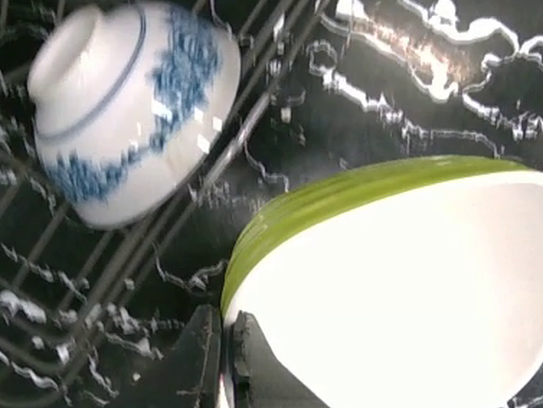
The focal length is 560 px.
Someone wants to drag the white bowl seen at (131, 84) to the green bowl seen at (324, 199). Do they drag it right or left in the picture?
=> right
The white bowl seen at (131, 84) is staying where it is; to get the green bowl seen at (324, 199) there, must it go farther from the camera or closer to it?
=> farther
Is the width of the white bowl seen at (131, 84) too great for fingers that open to 20 cm?
=> No.
To get the white bowl seen at (131, 84) to the green bowl seen at (324, 199), which way does it have to go in the frame: down or up?
=> down
